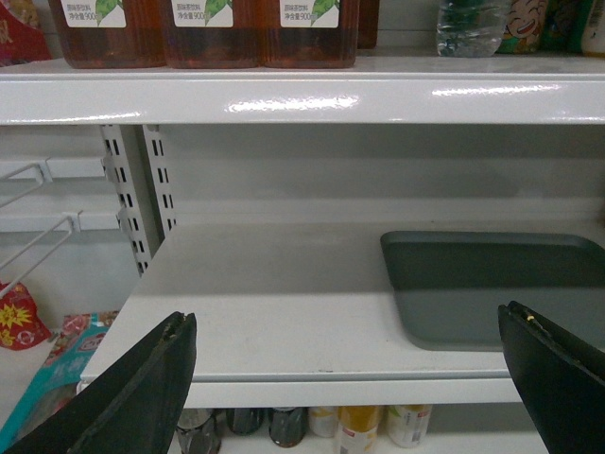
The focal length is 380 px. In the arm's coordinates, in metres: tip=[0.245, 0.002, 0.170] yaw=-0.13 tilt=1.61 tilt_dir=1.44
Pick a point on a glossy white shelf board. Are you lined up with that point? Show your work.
Glossy white shelf board: pixel (290, 302)
Spot straight below the gripper: below the picture
Error right in the picture: about -0.031 m
Error up in the picture: about 0.309 m
Picture right, in the arm's axes = (cos(yaw), sin(yaw)) = (cos(-0.13), sin(-0.13)) = (0.992, -0.130)
Picture up, in the arm's axes = (-sin(yaw), cos(yaw)) = (0.130, 0.992)
Move = error right * picture right + error up * picture up = -0.031 * (0.992, -0.130) + 0.309 * (0.130, 0.992) = (0.009, 0.311) m
Goal = tip + move = (0.245, 0.002) + (0.009, 0.311) = (0.254, 0.313) m
Distance to move = sqrt(0.009^2 + 0.311^2) = 0.311 m
Lined up (within 0.02 m)? 0.311 >= 0.02, so no
